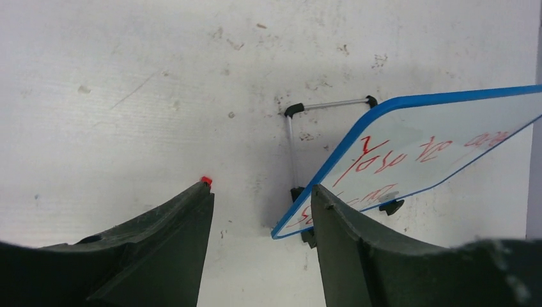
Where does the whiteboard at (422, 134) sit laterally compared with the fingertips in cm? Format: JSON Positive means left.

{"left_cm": -12.2}

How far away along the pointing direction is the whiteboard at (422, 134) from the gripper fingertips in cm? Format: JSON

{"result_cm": 6.7}

